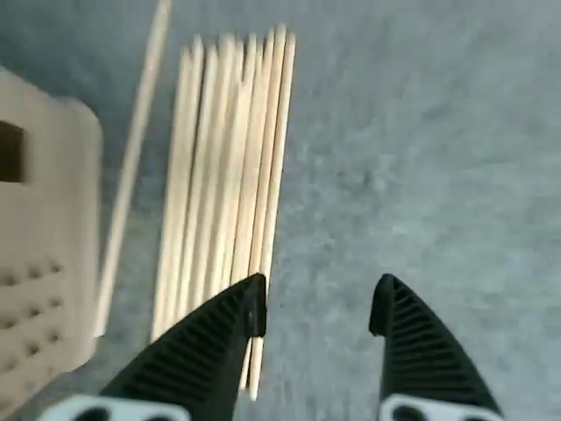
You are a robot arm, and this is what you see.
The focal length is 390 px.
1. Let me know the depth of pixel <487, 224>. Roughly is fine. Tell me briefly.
It's roughly 9 in from the lens.
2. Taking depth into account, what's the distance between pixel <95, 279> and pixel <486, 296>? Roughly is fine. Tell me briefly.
Just about 8 in.
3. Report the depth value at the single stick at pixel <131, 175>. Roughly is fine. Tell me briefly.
Its depth is about 9 in.
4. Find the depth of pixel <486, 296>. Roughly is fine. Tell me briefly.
It's 9 in away.
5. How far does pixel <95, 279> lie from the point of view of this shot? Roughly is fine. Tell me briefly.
Around 8 in.
